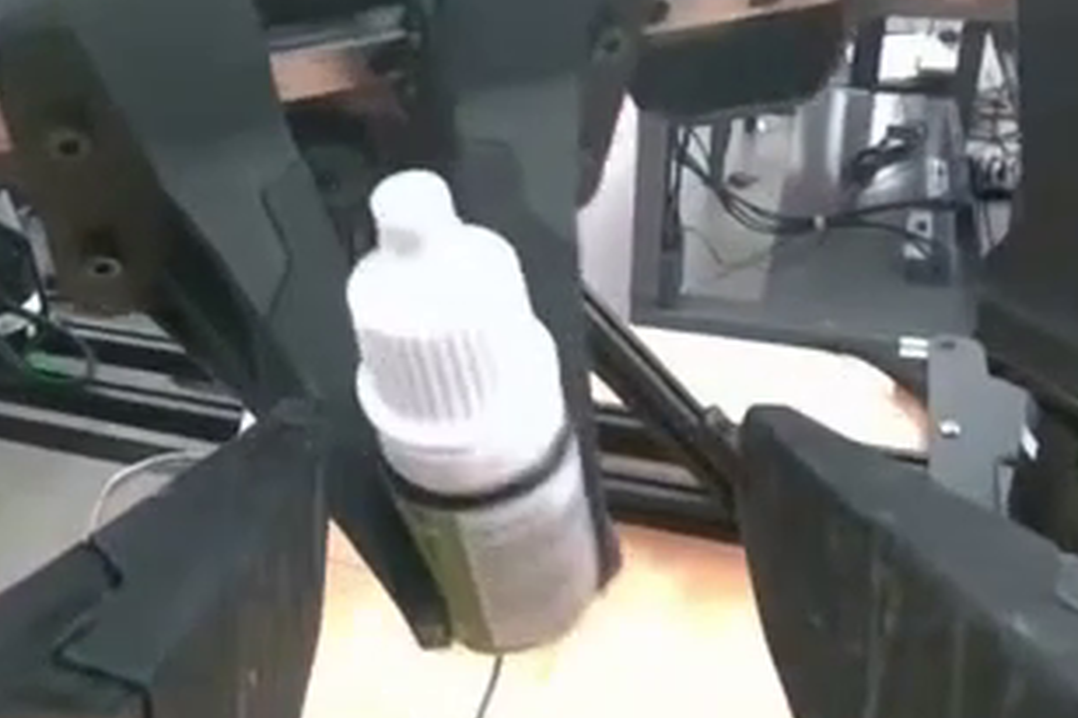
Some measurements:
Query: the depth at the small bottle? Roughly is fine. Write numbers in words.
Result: Ten centimetres.
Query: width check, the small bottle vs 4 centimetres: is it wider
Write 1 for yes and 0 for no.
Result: 0
